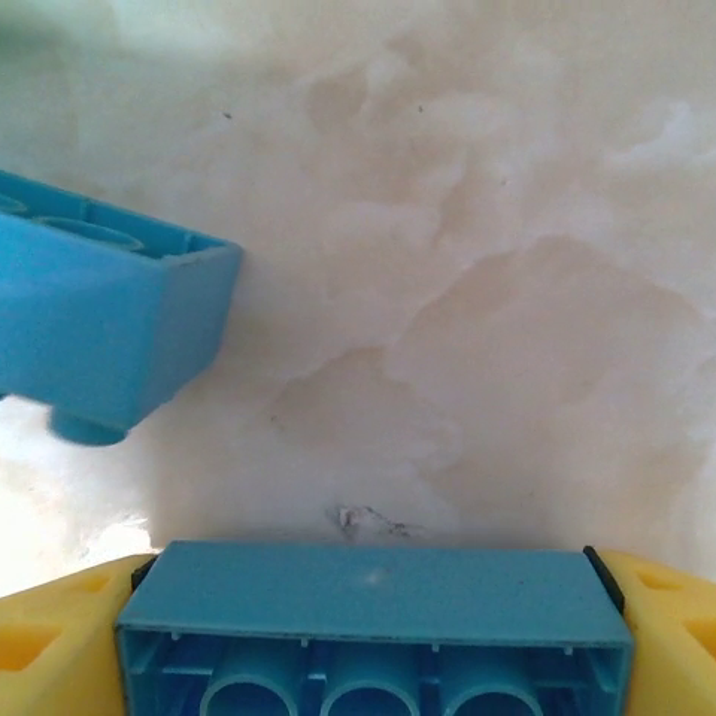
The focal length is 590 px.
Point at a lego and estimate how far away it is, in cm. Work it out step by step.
Location: (230, 630)
Edges: (118, 629), (627, 629)
Span in pixels = 627 - 118 = 509 px
Actual span ≈ 6.6 cm
Distance from the camera = focal length * actual span / span in pixels = 590 * 6.6 / 509 = 7.7 cm
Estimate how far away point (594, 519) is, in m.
0.098
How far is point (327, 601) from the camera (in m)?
0.076
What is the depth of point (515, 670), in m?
0.072
